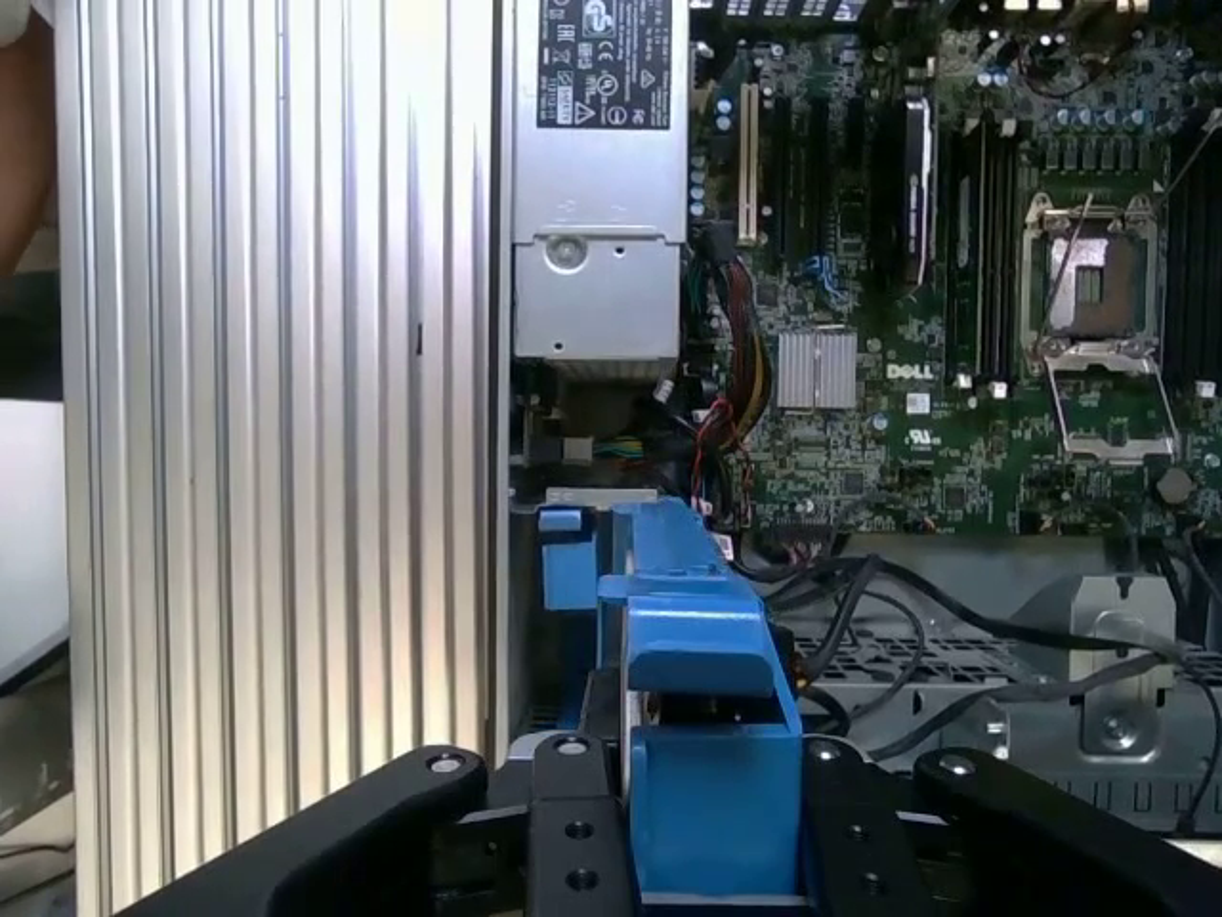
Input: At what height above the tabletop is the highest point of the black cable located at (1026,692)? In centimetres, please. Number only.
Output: 14.3
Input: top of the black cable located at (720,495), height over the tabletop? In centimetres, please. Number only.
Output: 7.9
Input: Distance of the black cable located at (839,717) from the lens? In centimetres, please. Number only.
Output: 35.6
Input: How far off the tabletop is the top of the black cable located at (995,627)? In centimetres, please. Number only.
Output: 12.1
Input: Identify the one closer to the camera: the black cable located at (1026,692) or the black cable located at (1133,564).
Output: black cable located at (1026,692)
